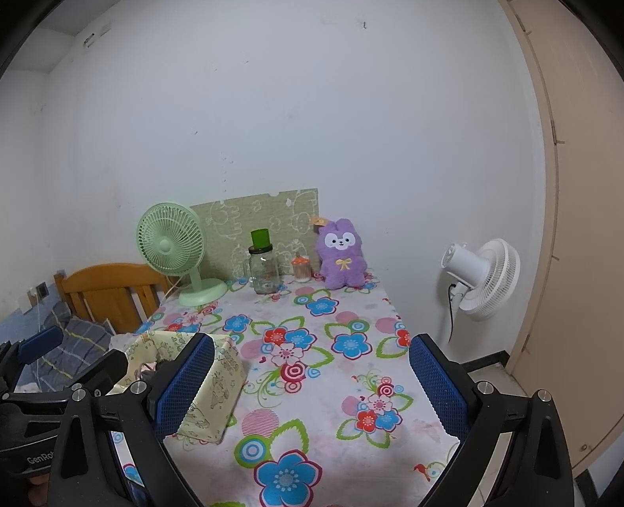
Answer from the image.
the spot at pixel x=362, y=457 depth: 22.3 cm
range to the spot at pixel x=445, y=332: 93.0 cm
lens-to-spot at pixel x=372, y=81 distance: 63.4 cm
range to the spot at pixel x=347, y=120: 68.4 cm
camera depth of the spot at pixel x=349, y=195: 76.5 cm
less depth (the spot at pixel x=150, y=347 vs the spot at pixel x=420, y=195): The spot at pixel x=150, y=347
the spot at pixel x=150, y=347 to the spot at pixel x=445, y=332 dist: 108.2 cm
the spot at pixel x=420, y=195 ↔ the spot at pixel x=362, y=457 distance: 76.7 cm
